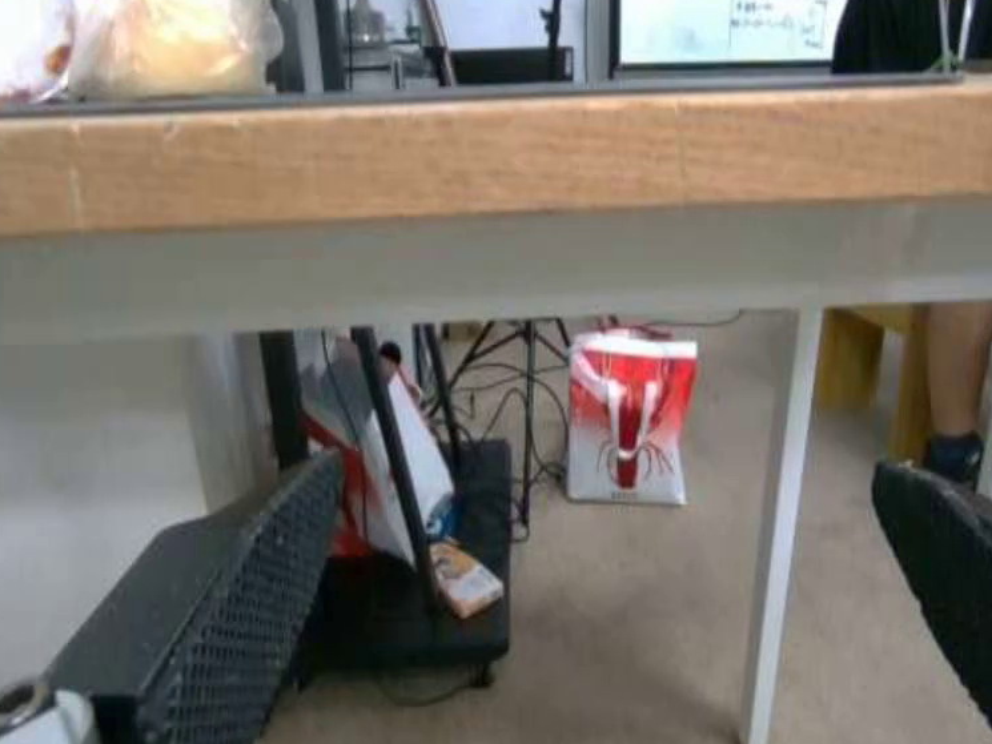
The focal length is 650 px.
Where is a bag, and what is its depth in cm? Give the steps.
Position in the image: (629, 382)
Edge pixels: (570, 413), (683, 419)
Apparent size = √((683 - 570)² + (419 - 413)²) = 113 px
True size ≈ 27.6 cm
Distance = focal length · true size / apparent size = 650 · 27.6 / 113 = 158.8 cm
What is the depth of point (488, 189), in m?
0.169
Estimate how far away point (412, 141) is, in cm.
16.6
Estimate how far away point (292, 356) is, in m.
1.016
